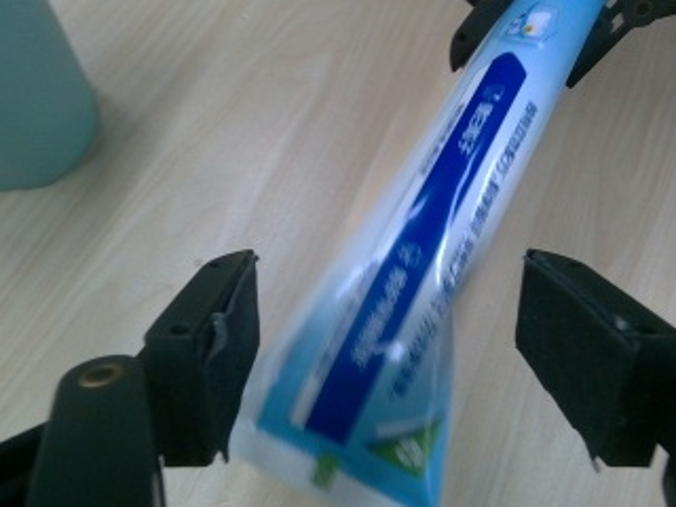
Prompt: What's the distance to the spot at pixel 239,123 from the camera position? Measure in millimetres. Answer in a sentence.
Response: In camera coordinates, the spot at pixel 239,123 has a depth of 214 millimetres.

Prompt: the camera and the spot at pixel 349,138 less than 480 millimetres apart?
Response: Yep

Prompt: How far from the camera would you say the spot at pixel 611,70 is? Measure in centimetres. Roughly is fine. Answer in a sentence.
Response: In camera coordinates, the spot at pixel 611,70 has a depth of 25 centimetres.

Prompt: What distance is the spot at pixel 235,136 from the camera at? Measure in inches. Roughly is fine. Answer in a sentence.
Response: From the lens, the spot at pixel 235,136 is about 8 inches away.

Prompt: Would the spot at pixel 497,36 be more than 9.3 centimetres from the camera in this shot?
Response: Yep

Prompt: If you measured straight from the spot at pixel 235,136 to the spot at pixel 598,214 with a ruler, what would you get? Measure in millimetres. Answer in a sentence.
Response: The 3D distance between the spot at pixel 235,136 and the spot at pixel 598,214 comes to 177 millimetres.

